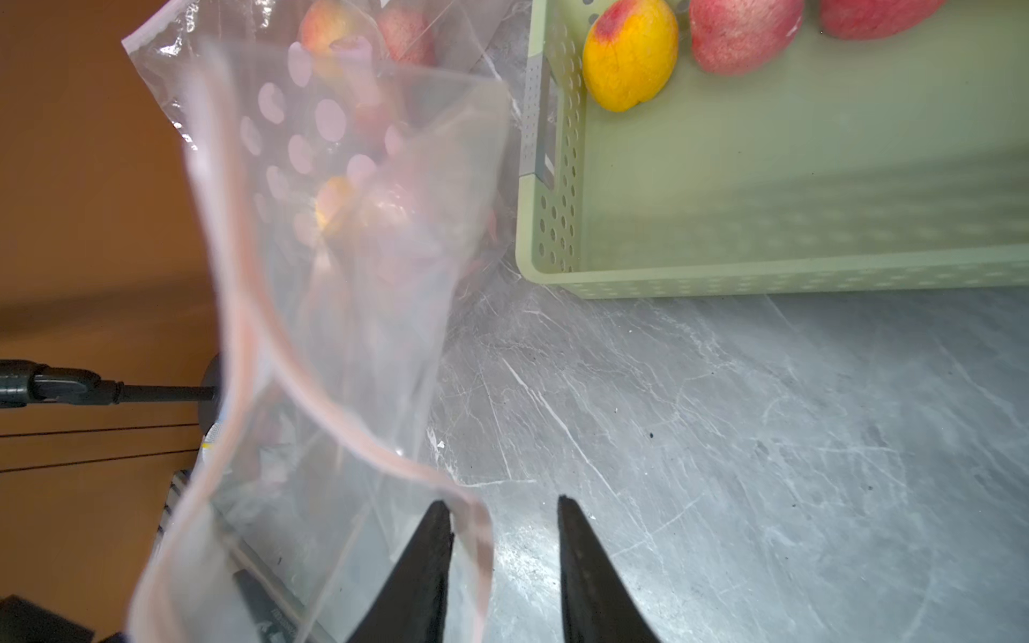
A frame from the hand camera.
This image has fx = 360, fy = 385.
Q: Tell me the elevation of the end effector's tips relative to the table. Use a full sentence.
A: To bring its tips level with the table, the hand must descend 6.9 inches.
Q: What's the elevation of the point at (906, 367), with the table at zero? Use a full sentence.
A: Relative to the table, the height of the point at (906, 367) is 0.0 inches.
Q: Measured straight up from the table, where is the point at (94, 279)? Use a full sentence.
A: Measured up from the table, the point at (94, 279) is at 5.3 inches.
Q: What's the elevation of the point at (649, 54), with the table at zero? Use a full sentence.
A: Measured up from the table, the point at (649, 54) is at 1.9 inches.
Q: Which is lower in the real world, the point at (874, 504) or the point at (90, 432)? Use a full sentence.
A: The one that's lower is the point at (874, 504).
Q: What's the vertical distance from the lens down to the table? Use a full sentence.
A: The camera is 10.5 inches above the table.
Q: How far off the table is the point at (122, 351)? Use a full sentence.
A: Relative to the table, the height of the point at (122, 351) is 3.7 inches.
